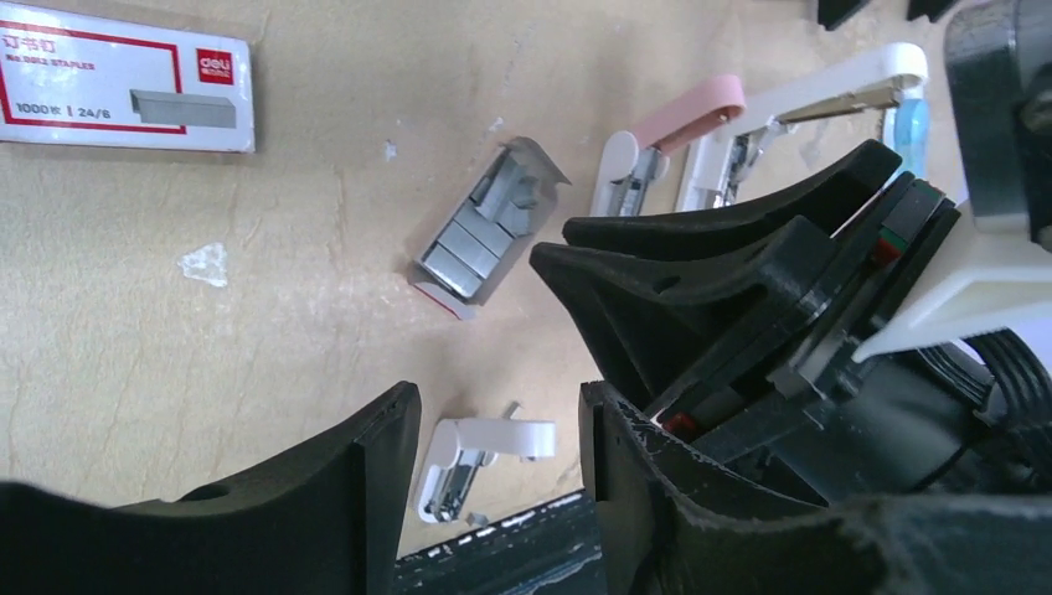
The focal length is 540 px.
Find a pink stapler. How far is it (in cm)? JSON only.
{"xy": [633, 164], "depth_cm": 28.0}
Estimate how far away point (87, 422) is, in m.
0.195
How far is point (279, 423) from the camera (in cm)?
23.8
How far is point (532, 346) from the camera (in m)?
0.312
